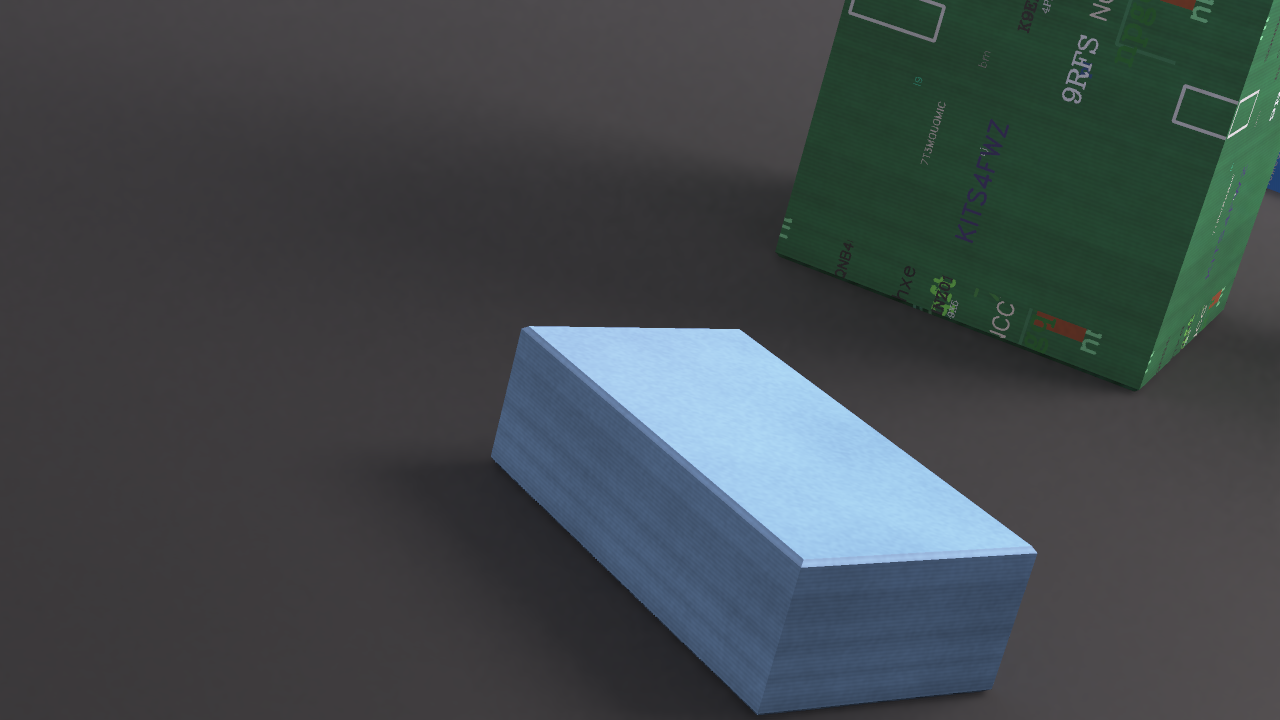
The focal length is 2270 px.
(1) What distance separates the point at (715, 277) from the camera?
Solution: 379 millimeters.
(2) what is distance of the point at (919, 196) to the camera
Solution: 385 millimeters.
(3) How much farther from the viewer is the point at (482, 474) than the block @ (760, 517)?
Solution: 40 millimeters.
